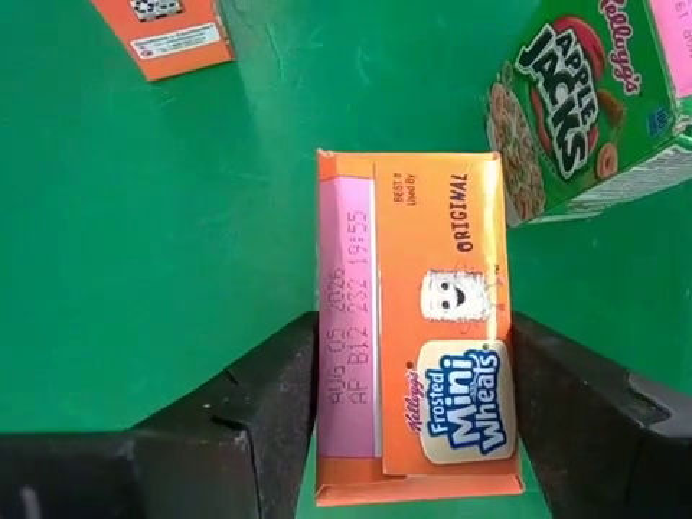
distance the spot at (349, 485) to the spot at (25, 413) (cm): 18.4
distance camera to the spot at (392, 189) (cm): 9.5
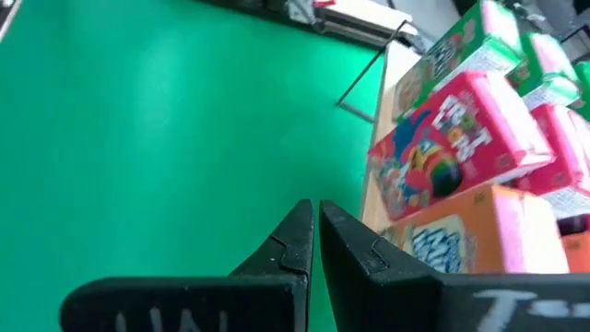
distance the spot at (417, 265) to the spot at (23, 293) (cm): 34.9
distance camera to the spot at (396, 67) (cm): 38.7
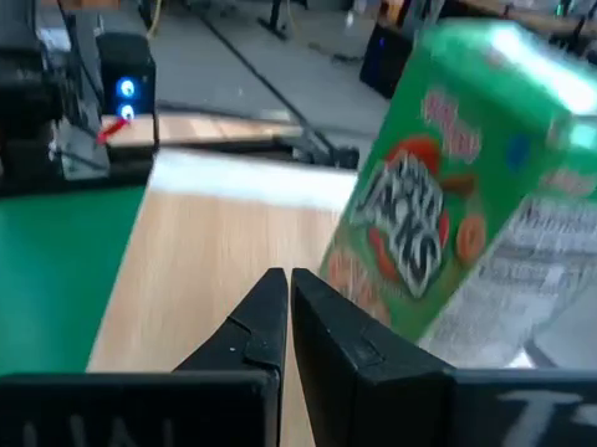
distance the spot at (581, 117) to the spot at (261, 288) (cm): 8.3
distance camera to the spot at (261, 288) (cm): 9.0
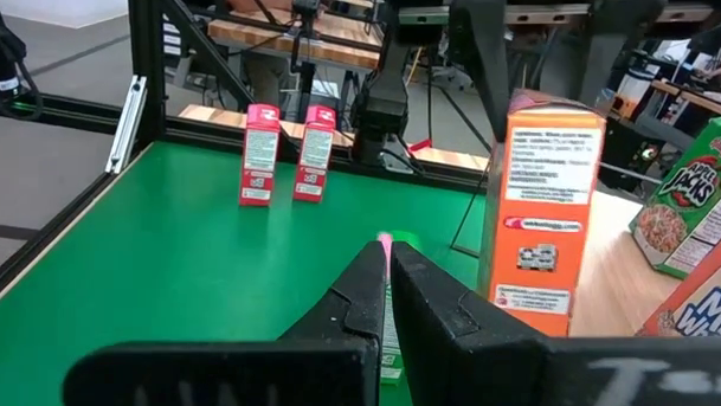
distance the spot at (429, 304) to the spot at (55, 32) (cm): 477.2
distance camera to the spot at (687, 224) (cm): 31.0
